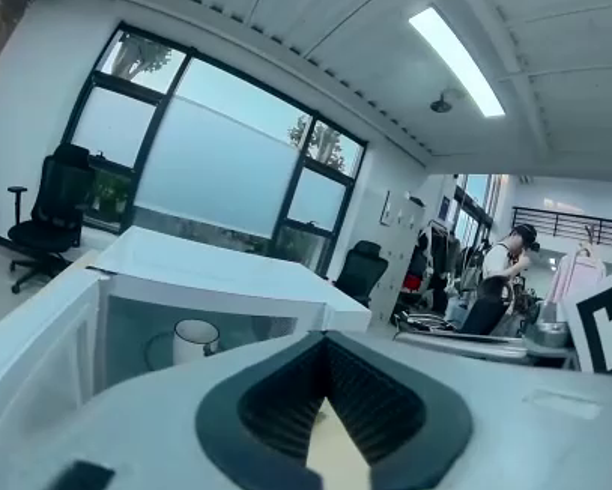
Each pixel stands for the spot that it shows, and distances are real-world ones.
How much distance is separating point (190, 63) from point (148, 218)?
1750 millimetres

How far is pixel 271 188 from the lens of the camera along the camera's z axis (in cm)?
266.6

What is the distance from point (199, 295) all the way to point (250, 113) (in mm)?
2652

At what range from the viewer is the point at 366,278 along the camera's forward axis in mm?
2194

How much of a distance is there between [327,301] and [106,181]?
8.658 ft

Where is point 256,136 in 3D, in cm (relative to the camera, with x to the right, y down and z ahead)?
(-58.6, -126.4, 243.7)

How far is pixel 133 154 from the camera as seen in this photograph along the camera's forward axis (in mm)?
1905

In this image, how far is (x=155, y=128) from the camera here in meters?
1.926

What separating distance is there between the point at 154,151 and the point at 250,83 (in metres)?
1.324

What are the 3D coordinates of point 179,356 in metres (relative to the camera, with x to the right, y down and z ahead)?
(-0.209, 0.188, 0.334)

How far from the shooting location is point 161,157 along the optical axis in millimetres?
2043

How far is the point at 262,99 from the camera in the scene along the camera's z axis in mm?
2361

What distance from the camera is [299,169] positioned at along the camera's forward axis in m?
2.740

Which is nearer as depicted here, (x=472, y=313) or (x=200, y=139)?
(x=472, y=313)

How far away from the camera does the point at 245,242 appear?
2676 mm

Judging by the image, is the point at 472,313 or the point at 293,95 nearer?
the point at 472,313

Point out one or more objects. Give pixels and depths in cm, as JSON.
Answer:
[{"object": "cup", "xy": [197, 340], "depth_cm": 33.4}]

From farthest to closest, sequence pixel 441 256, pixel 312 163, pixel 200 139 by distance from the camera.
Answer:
1. pixel 441 256
2. pixel 312 163
3. pixel 200 139
